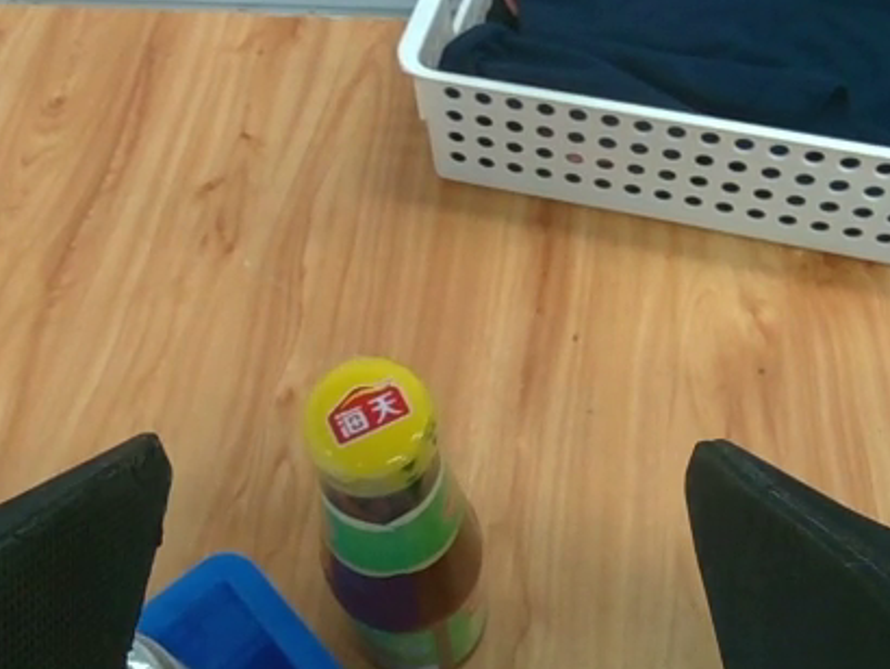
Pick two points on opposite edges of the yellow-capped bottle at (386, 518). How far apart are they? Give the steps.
Real span ≈ 4.2 cm
Edge pixels: (325, 528), (468, 506)
Span in pixels = √((468 − 325)² + (528 − 506)²) = 145 px
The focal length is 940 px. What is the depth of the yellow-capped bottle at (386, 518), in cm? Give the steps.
Depth = focal length × real span / span in pixels = 940 × 4.2 / 145 = 27.2 cm
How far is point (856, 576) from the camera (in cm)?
9.3
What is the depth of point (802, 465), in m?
0.406
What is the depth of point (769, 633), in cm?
11.3
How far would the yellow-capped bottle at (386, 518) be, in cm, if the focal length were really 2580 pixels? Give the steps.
Depth = focal length × real span / span in pixels = 2580 × 4.2 / 145 = 74.7 cm
